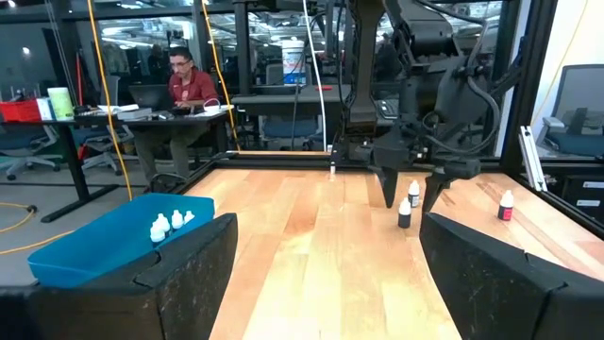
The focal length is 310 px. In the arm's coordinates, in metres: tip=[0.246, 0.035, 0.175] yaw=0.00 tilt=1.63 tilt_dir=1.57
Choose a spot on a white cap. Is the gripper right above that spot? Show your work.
White cap: pixel (406, 206)
Spot straight below the gripper: below the picture
Offset right in the picture ≈ 0.149 m
Offset up in the picture ≈ 0.359 m
Picture right, in the arm's axes = (cos(yaw), sin(yaw)) = (cos(0.00), sin(0.00)) = (1.000, 0.000)
Picture up, in the arm's axes = (-sin(yaw), cos(yaw)) = (0.000, 1.000)
Move = offset right × picture right + offset up × picture up = 0.149 × (1.000, 0.000) + 0.359 × (0.000, 1.000) = (0.149, 0.359) m
New position = tip + move = (0.246, 0.035) + (0.149, 0.359) = (0.395, 0.394) m
Length of the move = √(0.149² + 0.359²) = 0.389 m
Lined up (within 0.02 m)? 0.389 ≥ 0.02, so no
